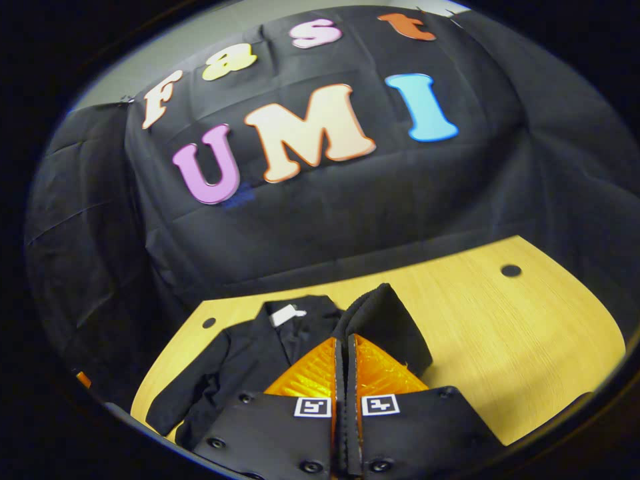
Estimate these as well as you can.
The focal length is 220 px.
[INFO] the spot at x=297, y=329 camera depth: 390 mm
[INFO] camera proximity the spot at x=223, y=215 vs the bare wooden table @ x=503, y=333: The bare wooden table @ x=503, y=333
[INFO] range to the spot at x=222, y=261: 804 mm
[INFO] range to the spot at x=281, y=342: 369 mm
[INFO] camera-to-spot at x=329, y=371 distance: 87 mm
